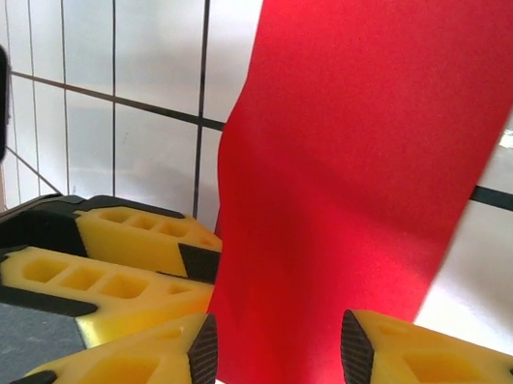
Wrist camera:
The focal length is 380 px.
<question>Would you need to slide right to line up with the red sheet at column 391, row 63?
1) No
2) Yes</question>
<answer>2</answer>
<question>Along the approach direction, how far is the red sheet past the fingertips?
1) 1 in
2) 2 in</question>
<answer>2</answer>
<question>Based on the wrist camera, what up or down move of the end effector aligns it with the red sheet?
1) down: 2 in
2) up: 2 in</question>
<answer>2</answer>
